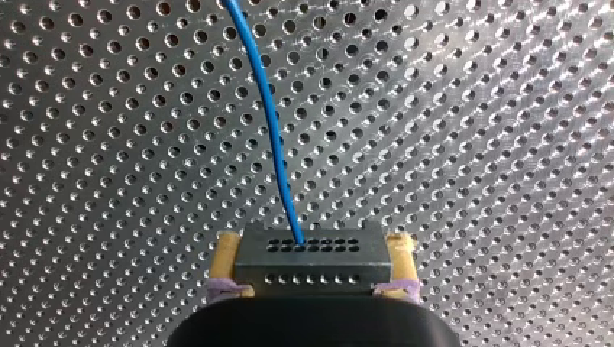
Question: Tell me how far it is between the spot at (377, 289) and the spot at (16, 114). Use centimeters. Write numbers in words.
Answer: Thirty-two centimetres.

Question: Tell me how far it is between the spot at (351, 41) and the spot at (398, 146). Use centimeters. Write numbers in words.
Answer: Nine centimetres.

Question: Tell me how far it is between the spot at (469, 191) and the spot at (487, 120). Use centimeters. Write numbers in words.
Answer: Six centimetres.

